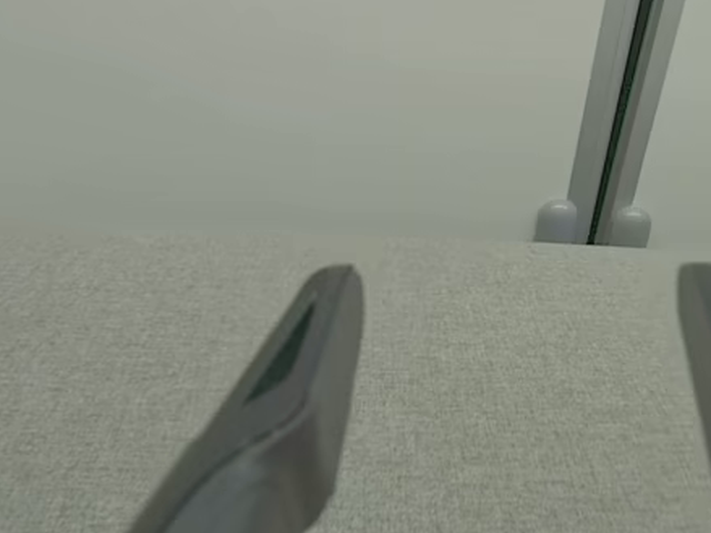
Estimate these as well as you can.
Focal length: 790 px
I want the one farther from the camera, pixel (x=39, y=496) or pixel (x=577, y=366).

Pixel (x=577, y=366).

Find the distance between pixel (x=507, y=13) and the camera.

Approximately 637 millimetres.

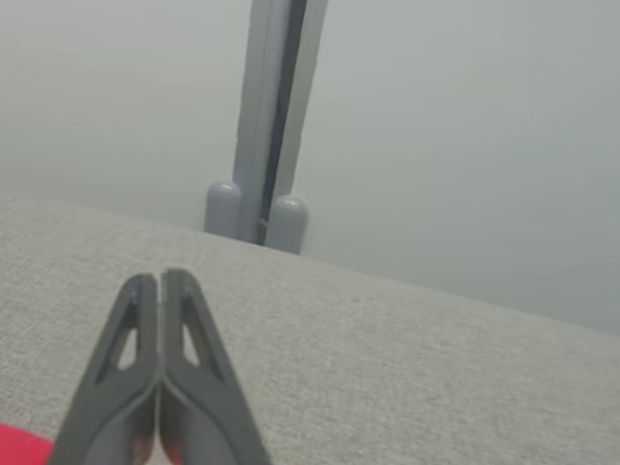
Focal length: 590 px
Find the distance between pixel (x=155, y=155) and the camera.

Approximately 647 millimetres.

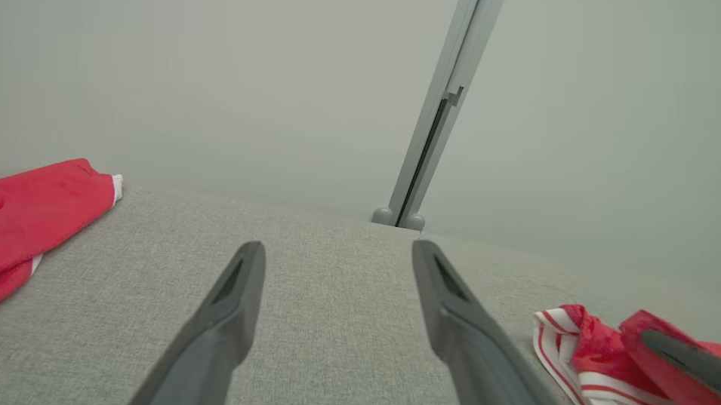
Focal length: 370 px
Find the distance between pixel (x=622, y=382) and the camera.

Approximately 235 millimetres.

